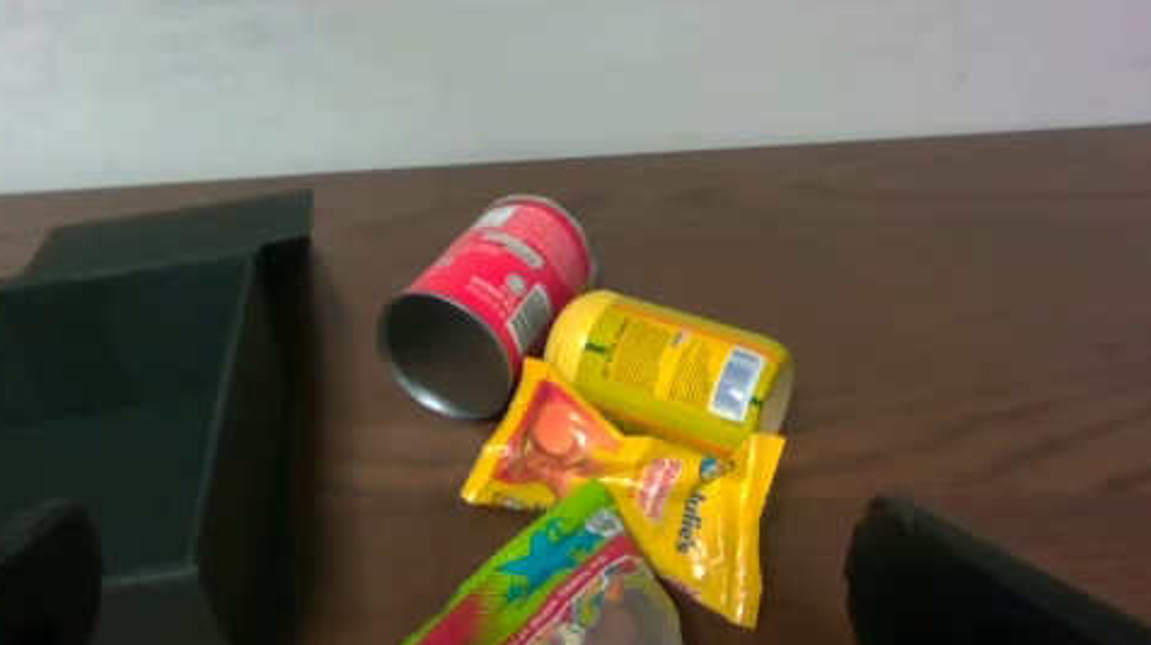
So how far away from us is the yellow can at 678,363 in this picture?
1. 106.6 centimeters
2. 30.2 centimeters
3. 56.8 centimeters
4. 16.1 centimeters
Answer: 2
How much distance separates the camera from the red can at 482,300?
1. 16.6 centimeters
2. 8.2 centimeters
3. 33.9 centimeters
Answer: 3
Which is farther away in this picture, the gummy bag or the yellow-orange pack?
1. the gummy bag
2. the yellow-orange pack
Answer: 2
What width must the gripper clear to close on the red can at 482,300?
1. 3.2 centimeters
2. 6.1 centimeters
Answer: 2
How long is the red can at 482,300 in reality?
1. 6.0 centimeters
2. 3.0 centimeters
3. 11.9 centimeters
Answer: 3
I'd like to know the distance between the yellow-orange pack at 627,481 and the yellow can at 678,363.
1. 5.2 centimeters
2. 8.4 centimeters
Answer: 1
